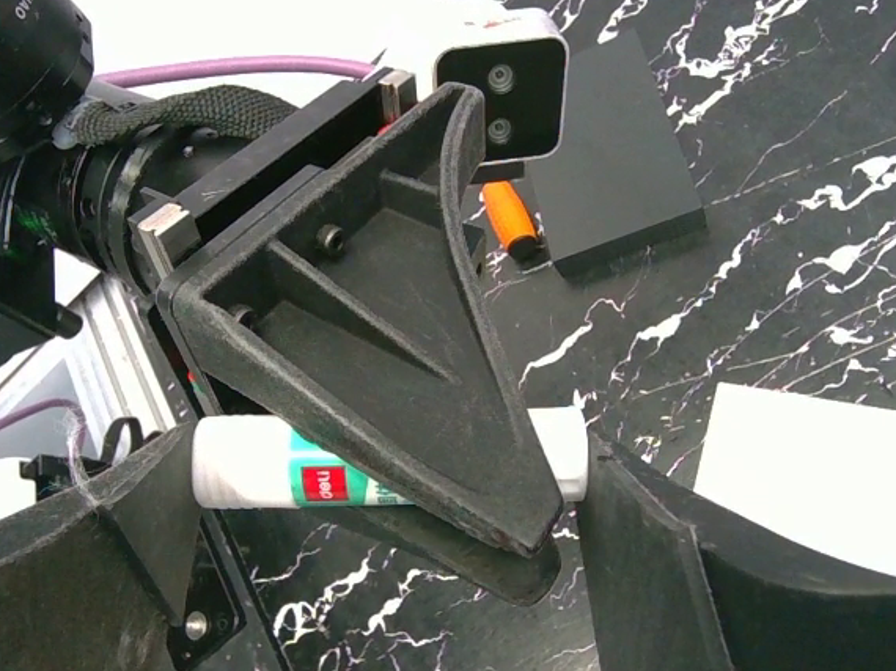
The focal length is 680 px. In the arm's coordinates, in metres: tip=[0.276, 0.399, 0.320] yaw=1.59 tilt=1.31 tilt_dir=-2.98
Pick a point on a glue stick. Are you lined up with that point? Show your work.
Glue stick: pixel (260, 467)
Where the gripper would land if lowered vertically: (394, 444)
Offset right in the picture ≈ -0.017 m
Offset up in the picture ≈ -0.009 m
Picture right, in the arm's axes = (cos(yaw), sin(yaw)) = (cos(1.59), sin(1.59)) = (-0.019, 1.000)
Picture up, in the arm's axes = (-sin(yaw), cos(yaw)) = (-1.000, -0.019)
Move = offset right × picture right + offset up × picture up = -0.017 × (-0.019, 1.000) + (-0.009) × (-1.000, -0.019) = (0.009, -0.017) m
Target = tip + move = (0.276, 0.399) + (0.009, -0.017) = (0.285, 0.382) m
Distance to move = √(0.009² + (-0.017)²) = 0.019 m
Lined up (within 0.02 m)? 0.019 < 0.02, so yes
